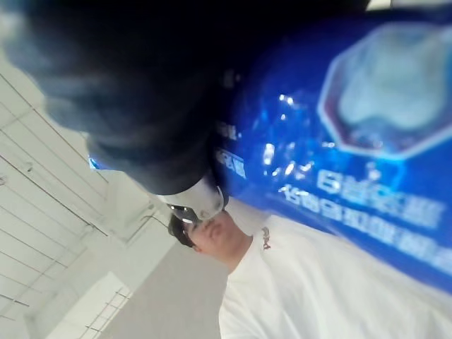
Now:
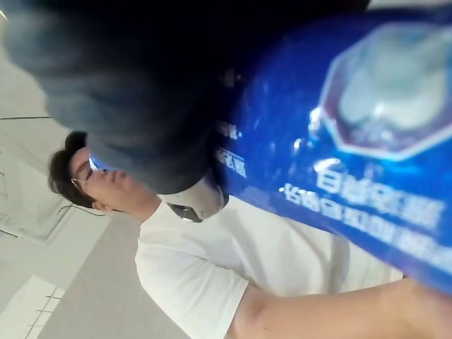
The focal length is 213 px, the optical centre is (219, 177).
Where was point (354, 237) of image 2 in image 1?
on the gripper
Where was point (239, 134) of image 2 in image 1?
moved
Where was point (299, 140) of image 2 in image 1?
moved
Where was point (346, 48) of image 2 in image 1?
on the gripper
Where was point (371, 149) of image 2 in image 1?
moved
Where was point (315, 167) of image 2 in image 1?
moved
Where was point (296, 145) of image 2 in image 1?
moved
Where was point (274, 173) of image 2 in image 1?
moved
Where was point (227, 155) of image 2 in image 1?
moved
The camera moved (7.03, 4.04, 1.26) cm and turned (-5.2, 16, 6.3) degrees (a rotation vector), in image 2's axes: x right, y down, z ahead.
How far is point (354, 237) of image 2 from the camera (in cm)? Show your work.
In image 1: it moves with the camera, so can't triangulate
Estimated depth ≈ 6.3 cm
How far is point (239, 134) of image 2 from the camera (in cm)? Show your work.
In image 1: it moved, so can't triangulate
Estimated depth ≈ 7.5 cm
